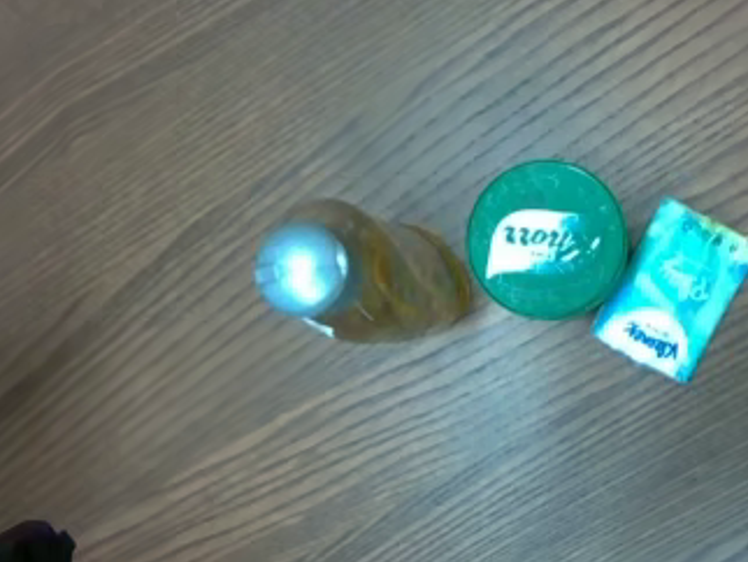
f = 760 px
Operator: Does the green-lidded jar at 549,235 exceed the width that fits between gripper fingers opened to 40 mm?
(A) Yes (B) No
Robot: (A)
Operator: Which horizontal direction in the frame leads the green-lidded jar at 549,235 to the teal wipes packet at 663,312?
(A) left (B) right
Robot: (B)
